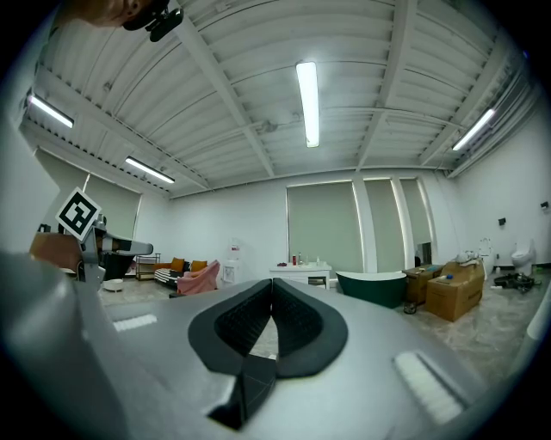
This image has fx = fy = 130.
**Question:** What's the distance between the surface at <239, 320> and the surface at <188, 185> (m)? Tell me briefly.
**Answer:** Between the surface at <239, 320> and the surface at <188, 185>, the distance is 4.233 m.

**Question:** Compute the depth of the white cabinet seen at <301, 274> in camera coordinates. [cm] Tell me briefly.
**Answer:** Along the camera's viewing axis, the white cabinet seen at <301, 274> is 188.4 cm out.

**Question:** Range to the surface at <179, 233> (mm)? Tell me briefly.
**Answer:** Measured from the camera, the surface at <179, 233> is 3231 mm away.

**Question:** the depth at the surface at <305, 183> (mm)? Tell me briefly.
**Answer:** Relative to the camera, the surface at <305, 183> sits at a depth of 2792 mm.

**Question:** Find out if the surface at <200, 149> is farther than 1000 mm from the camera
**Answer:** Yep

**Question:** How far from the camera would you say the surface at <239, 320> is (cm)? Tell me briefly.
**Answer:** The camera sees the surface at <239, 320> at a depth of 6.5 cm.

